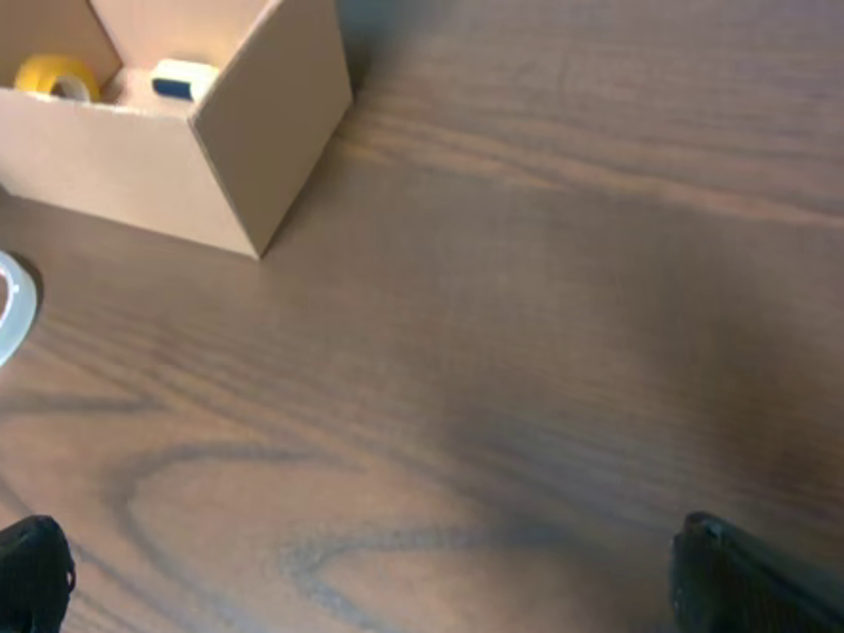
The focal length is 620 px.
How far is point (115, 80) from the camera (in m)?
0.441
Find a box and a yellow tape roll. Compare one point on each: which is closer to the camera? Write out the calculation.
Box: at (183, 168), depth ≈ 29.0 cm
Yellow tape roll: at (56, 75), depth ≈ 38.1 cm
Comparison: 29.0 < 38.1
Answer: box
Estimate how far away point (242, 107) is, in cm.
28.8
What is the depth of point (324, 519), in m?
0.266
